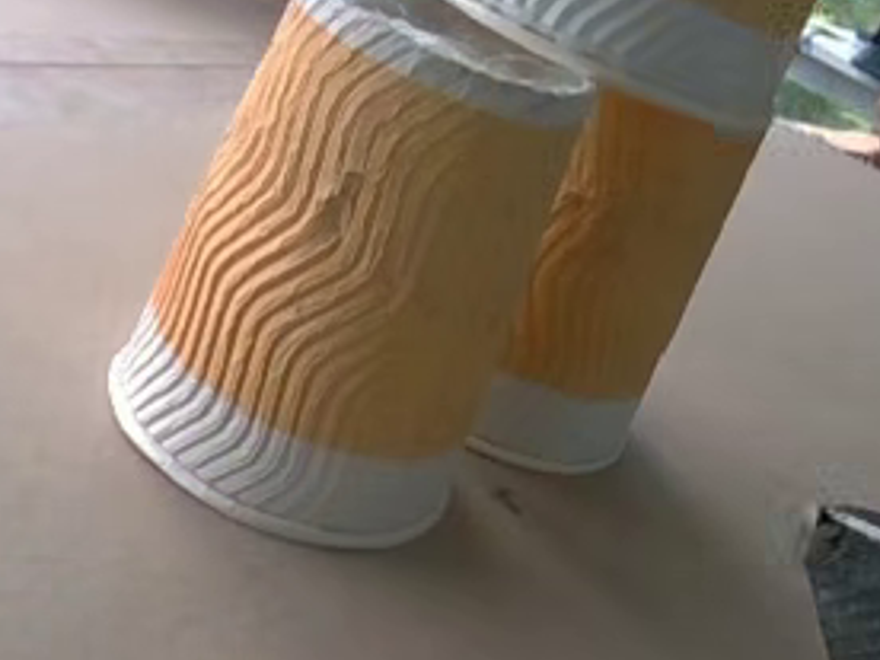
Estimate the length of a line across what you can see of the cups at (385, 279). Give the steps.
True span ≈ 6.0 cm
Edges: (201, 189), (504, 338)
Span in pixels = √((504 − 201)² + (338 − 189)²) = 338 px
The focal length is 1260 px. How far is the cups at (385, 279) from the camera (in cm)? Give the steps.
Depth = focal length × true span / span in pixels = 1260 × 6.0 / 338 = 22.4 cm
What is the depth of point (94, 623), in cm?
18.7
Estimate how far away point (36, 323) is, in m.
0.252
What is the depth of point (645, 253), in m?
0.263
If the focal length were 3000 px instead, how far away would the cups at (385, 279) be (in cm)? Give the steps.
Depth = focal length × true span / span in pixels = 3000 × 6.0 / 338 = 53.3 cm
